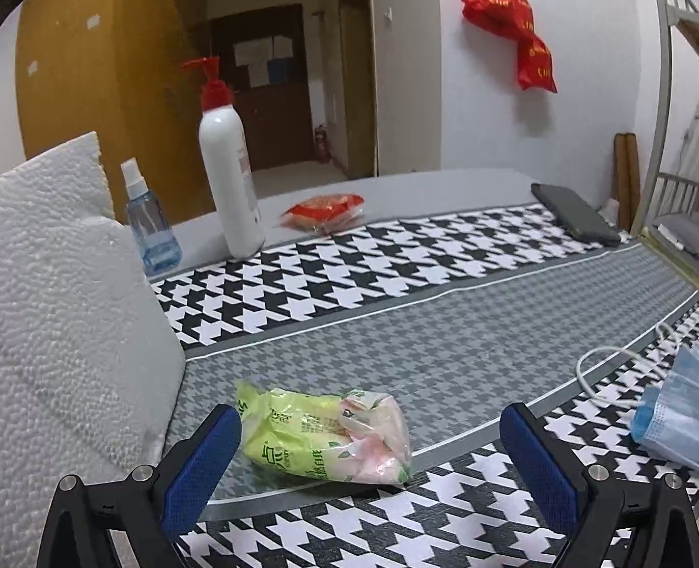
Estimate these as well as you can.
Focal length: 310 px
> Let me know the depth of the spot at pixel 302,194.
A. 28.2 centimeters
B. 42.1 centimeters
B.
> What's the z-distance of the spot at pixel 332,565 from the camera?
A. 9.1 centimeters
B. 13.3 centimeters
A.
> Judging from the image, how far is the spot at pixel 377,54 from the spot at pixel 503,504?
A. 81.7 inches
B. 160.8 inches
A.
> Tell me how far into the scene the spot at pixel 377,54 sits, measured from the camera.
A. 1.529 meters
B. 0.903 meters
A.
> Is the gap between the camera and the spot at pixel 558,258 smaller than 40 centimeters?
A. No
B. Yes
B.
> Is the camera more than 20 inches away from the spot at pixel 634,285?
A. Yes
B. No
B.
